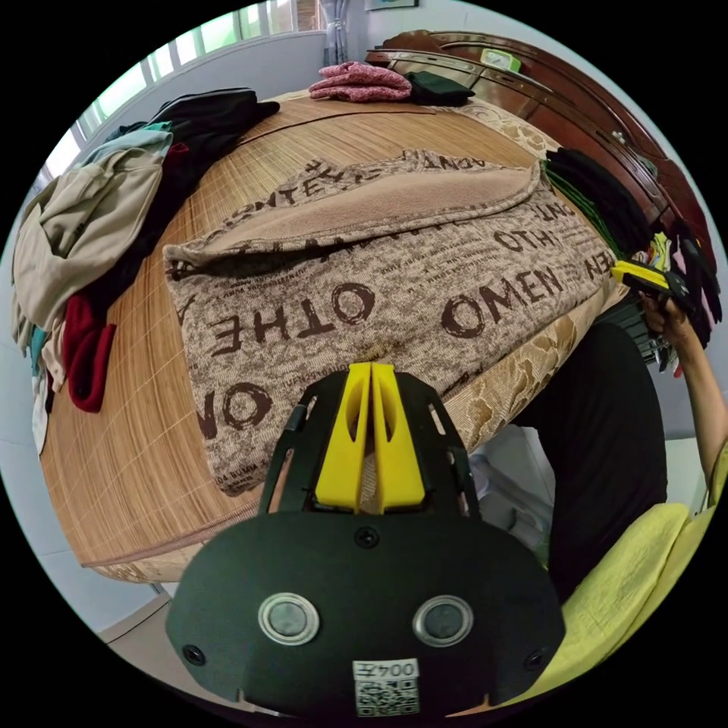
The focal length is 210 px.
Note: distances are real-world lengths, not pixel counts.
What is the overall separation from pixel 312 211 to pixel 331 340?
0.192 meters

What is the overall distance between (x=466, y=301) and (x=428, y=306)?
4.7cm

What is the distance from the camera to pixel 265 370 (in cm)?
20.0

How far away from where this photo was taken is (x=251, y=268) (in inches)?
9.09

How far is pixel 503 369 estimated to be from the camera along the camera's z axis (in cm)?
24.7

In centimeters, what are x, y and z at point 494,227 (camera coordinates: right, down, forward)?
(20.4, -22.9, 26.0)

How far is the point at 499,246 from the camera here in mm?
247

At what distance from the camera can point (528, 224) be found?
269mm

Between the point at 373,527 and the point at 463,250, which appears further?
the point at 463,250

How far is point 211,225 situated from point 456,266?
0.451 metres

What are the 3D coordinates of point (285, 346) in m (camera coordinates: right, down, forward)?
(-0.082, -0.025, 0.208)

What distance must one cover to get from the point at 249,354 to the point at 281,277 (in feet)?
0.324

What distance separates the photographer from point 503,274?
0.753ft

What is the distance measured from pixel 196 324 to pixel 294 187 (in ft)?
1.028

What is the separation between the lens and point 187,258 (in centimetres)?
19.3

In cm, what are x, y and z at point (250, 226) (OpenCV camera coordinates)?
(-17.6, -22.0, 25.3)

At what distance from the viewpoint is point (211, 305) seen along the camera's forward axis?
0.697 feet

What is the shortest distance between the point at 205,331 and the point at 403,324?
222mm

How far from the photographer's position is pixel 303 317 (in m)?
0.216

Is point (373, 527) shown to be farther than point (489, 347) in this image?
No
